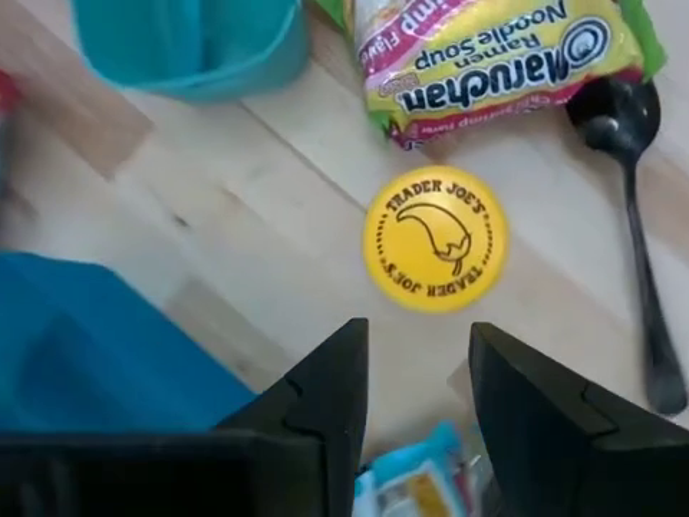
What's the depth to the spot at column 99, row 216? A rough figure will do. Reply in plain English.
=> From where the picture was taken, the spot at column 99, row 216 is about 29 centimeters away.
Which is nearer to us in this shot, the spot at column 15, row 131 or the spot at column 340, row 458? Reply in plain English.
=> Depth-wise, of the spot at column 15, row 131 and the spot at column 340, row 458, the nearer is the spot at column 340, row 458.
How much distance separates the camera from the spot at column 391, row 276? A rough figure will do. Reply in plain English.
=> Judging by eye, the spot at column 391, row 276 is 15 centimeters from the camera.
